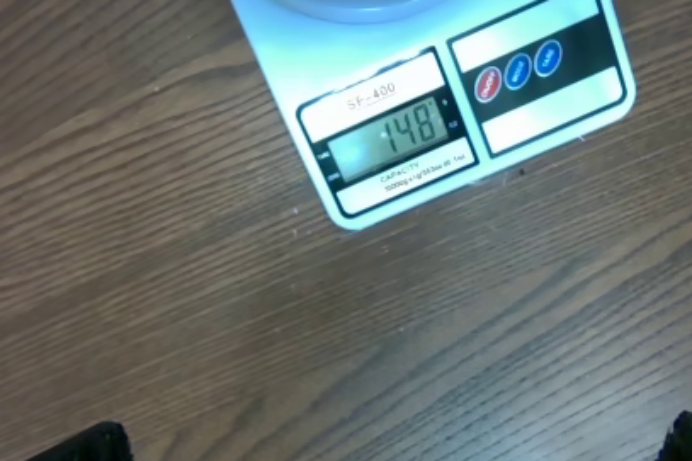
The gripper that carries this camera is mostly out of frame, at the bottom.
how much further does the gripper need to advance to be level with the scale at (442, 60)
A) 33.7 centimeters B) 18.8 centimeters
B
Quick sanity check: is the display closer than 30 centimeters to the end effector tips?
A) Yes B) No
A
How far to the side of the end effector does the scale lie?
right: 1.7 centimeters
